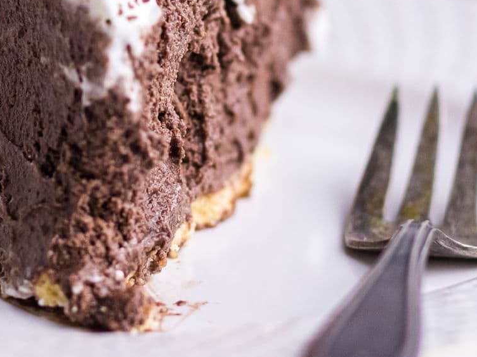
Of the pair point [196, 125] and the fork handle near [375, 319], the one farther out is point [196, 125].
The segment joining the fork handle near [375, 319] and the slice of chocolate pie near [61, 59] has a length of 3.1 in.
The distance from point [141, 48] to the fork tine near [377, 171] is 2.9 in.
